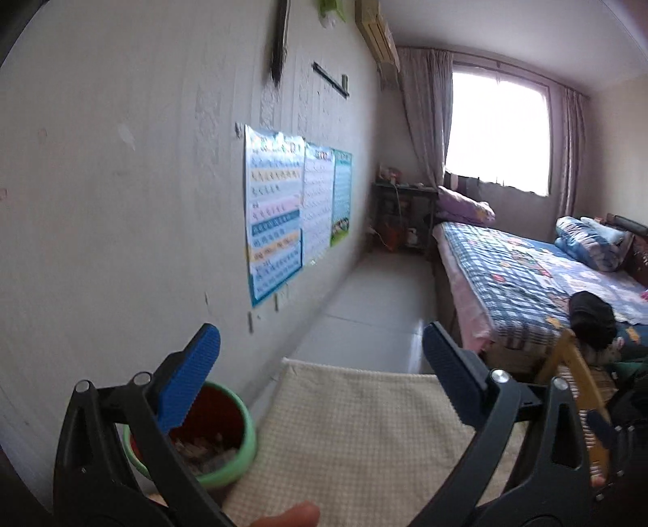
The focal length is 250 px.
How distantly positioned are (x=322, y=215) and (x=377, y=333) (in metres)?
0.721

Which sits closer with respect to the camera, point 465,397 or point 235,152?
point 465,397

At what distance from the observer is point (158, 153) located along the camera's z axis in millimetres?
393

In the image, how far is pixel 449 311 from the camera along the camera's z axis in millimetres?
1105

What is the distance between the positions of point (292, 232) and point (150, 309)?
2.202ft

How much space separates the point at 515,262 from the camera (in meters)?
1.108

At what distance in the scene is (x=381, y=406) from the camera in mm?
404

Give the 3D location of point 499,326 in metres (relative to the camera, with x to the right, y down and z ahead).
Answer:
(0.500, 0.202, 0.554)

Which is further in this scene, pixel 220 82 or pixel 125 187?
pixel 220 82

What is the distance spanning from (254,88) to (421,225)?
232.4 centimetres

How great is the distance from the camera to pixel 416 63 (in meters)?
2.103

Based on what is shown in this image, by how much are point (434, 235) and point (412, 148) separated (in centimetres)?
110.0

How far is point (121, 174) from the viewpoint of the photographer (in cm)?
32.4

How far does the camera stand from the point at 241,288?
2.452 feet

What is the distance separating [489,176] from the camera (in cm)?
231.0

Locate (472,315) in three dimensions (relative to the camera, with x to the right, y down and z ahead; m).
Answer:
(0.497, 0.202, 0.708)

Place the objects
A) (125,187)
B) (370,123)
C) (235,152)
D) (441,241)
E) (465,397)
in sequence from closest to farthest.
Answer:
(465,397), (125,187), (235,152), (441,241), (370,123)
